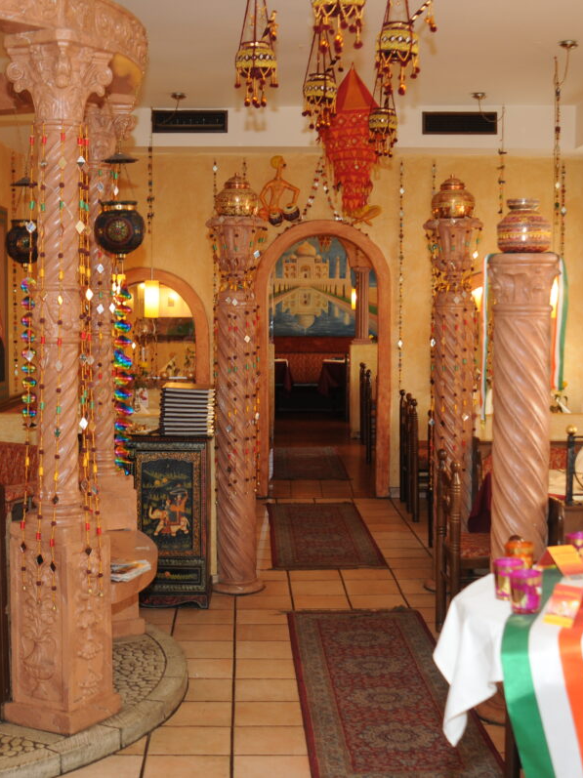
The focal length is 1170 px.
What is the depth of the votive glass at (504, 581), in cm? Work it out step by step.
Edges: (508, 556), (508, 600)
Actual span ≈ 8.1 cm
Span in the image = 600 - 556 = 44 px
Distance = focal length × actual span / span in the image = 1170 × 8.1 / 44 = 215.4 cm
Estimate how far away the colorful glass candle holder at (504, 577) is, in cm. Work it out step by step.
Edges: (507, 556), (507, 601)
Actual span ≈ 8.2 cm
Span in the image = 601 - 556 = 45 px
Distance = focal length × actual span / span in the image = 1170 × 8.2 / 45 = 213.2 cm
